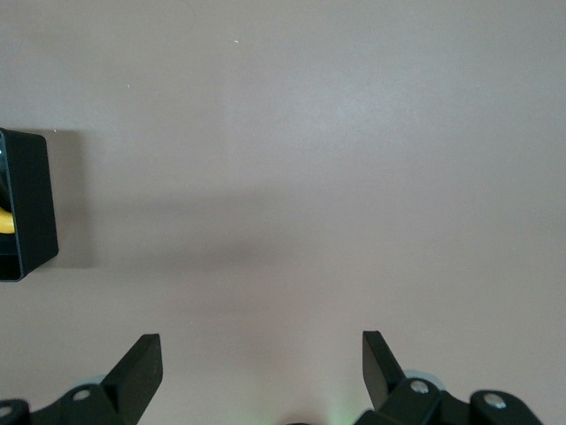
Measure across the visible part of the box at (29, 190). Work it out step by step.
Actual size ~ 22.8 cm
Endpoints: (29, 133), (29, 273)
Size in pixels = 273 - 133 = 140 px
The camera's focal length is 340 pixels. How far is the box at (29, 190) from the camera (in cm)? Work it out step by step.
Distance = focal length * actual size / size in pixels = 340 * 22.8 / 140 = 55.4 cm
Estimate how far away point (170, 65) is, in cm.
57.6
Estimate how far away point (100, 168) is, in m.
0.613
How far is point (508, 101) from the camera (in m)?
0.572
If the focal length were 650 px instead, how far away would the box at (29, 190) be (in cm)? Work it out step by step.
Distance = focal length * actual size / size in pixels = 650 * 22.8 / 140 = 105.9 cm
